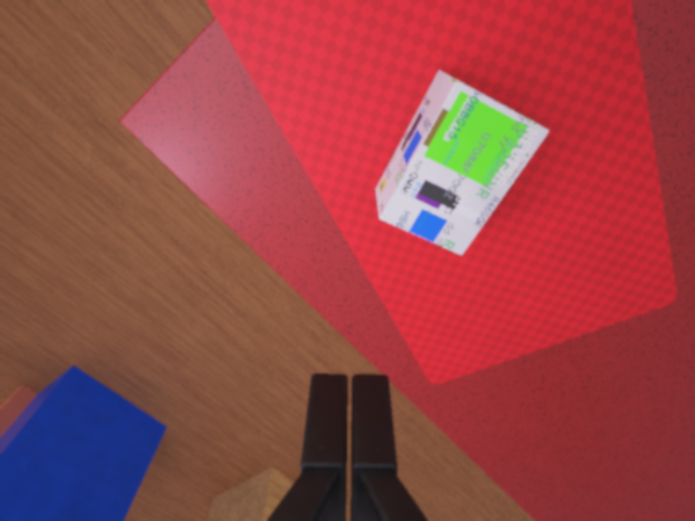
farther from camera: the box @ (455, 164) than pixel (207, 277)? Nope
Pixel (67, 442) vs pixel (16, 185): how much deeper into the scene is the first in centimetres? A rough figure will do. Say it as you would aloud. Twenty centimetres
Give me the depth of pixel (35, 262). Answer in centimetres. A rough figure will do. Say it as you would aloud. One hundred forty-two centimetres
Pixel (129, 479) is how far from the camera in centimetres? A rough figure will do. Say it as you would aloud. One hundred fifty-eight centimetres
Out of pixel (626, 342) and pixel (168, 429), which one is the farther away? Pixel (168, 429)
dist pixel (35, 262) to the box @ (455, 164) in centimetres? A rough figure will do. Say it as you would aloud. One hundred fifty-eight centimetres
